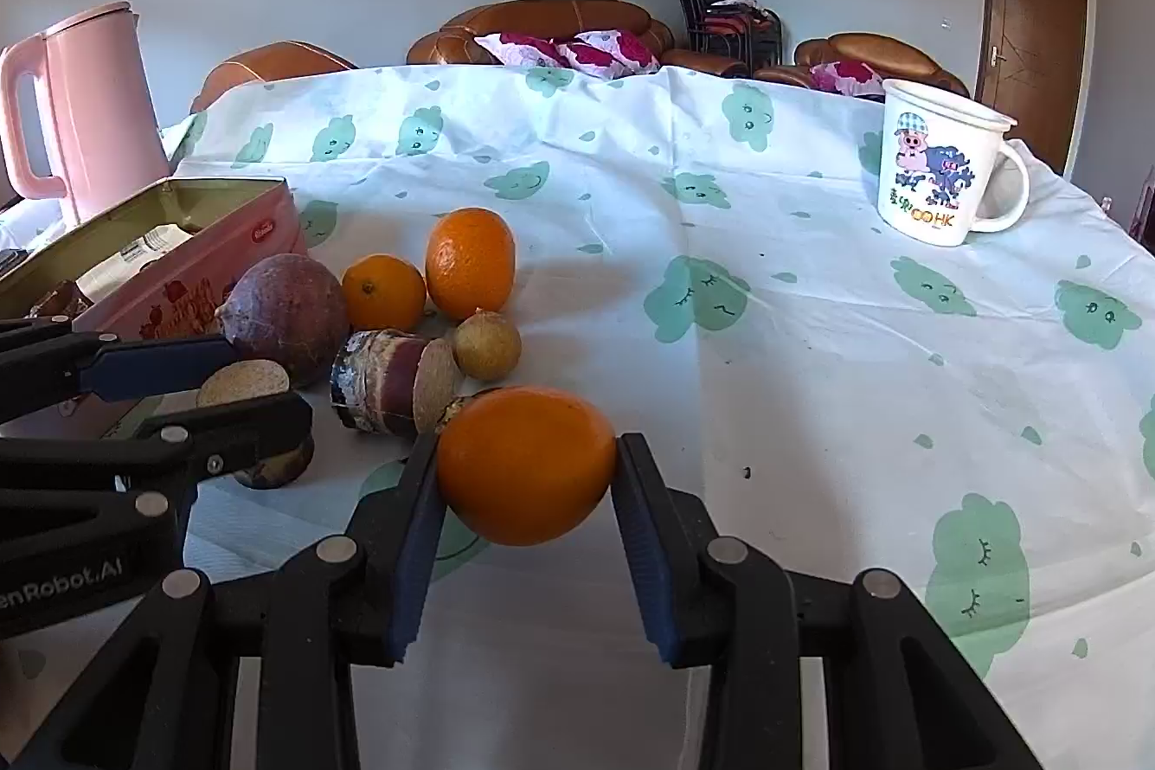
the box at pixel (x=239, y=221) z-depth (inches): 9.1
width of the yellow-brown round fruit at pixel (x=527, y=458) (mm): 36
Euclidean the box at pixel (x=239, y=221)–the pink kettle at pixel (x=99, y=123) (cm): 34.4
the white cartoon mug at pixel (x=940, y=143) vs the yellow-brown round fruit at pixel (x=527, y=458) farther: white cartoon mug
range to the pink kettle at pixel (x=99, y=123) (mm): 372
